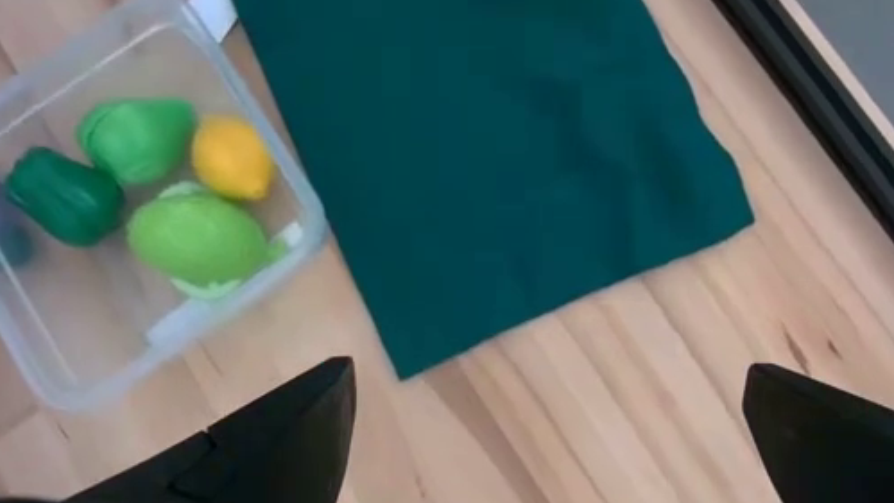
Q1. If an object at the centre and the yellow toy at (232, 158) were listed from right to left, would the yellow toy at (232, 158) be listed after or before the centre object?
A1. After

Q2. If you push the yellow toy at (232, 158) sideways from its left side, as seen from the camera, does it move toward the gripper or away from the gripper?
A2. Toward the gripper

